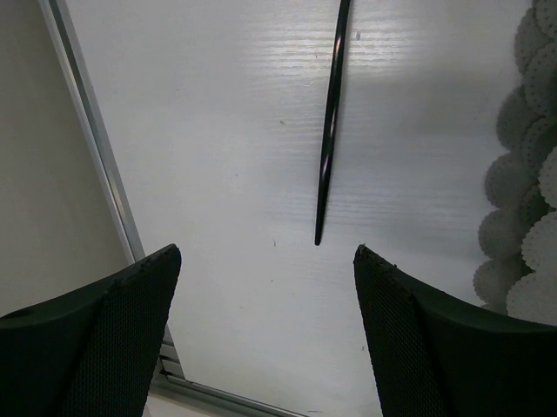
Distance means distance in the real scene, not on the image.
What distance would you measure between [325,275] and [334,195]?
0.07 meters

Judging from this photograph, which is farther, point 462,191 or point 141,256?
point 141,256

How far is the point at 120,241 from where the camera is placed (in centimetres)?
34.3

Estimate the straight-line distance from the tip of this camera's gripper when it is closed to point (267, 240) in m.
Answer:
0.11

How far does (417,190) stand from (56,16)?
27.9 centimetres

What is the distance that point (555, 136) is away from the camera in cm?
16.3

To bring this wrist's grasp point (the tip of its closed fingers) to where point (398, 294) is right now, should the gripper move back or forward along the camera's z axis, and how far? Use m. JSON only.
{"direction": "back", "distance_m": 0.058}

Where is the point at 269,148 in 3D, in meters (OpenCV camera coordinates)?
(-0.006, -0.042, 0.227)

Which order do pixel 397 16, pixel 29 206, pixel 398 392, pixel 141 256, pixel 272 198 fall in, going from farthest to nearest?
1. pixel 141 256
2. pixel 29 206
3. pixel 272 198
4. pixel 397 16
5. pixel 398 392

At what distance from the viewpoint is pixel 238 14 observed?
19.5 centimetres

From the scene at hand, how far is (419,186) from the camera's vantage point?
20.2 centimetres

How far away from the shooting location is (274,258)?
26.7 centimetres

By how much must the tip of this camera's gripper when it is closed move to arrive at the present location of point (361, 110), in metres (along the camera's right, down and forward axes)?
(0.054, -0.074, 0.046)

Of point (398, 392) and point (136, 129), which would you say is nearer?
point (398, 392)

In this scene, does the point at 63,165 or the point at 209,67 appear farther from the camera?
the point at 63,165

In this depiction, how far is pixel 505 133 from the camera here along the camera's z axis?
0.568 ft

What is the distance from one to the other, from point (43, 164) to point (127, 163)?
0.259ft

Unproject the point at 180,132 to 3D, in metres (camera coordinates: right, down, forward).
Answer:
(-0.071, -0.057, 0.246)

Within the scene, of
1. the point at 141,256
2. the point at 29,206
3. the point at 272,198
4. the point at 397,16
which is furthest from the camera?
the point at 141,256

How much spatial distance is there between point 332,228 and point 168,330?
24.3cm

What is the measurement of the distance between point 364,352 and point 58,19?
1.129ft

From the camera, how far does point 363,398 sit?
30.3 centimetres

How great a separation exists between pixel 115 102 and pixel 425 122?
0.22m

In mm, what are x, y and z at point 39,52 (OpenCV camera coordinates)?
(-190, -127, 269)

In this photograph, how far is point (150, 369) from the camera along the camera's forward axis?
115 mm

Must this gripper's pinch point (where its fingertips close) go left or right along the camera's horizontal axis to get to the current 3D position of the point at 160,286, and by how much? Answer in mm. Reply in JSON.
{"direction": "left", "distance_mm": 37}

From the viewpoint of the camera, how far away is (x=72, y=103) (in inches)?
11.13
